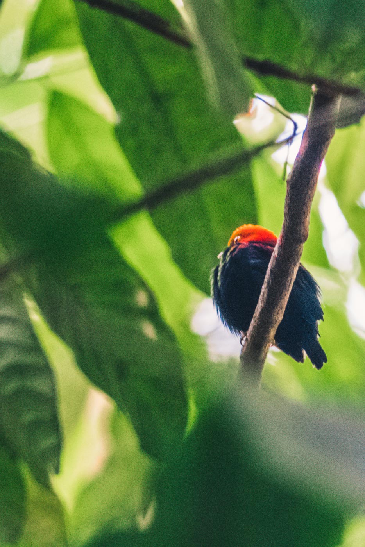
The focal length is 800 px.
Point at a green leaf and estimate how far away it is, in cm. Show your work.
Location: (118, 340)
Edge pixels: (70, 261), (179, 442)
Apparent span = sqrt((179 - 70)^2 + (442 - 261)^2) = 211 px
Actual span ≈ 11.4 cm
Depth = focal length * actual span / apparent span = 800 * 11.4 / 211 = 43.2 cm
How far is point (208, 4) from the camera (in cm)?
34.0
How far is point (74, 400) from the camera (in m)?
0.457
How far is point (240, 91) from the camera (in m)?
0.318
